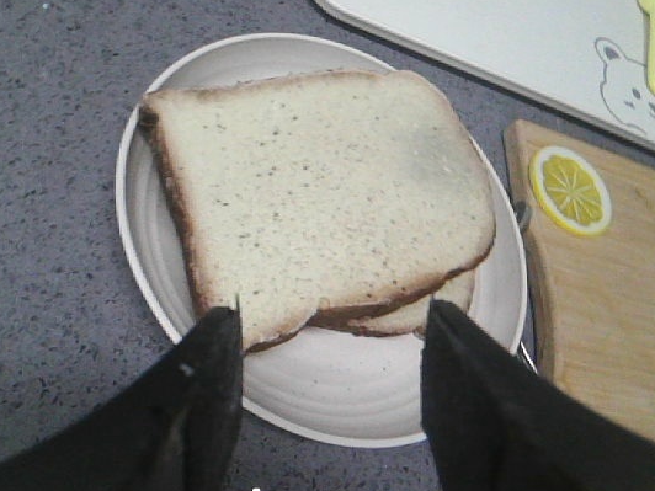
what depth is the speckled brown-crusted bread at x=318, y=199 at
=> 24.3 cm
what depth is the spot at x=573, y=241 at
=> 35.4 cm
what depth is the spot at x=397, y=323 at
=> 27.2 cm
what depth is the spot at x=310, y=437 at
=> 22.9 cm
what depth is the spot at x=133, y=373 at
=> 23.2 cm
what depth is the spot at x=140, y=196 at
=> 24.8 cm
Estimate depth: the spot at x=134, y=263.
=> 21.8 cm
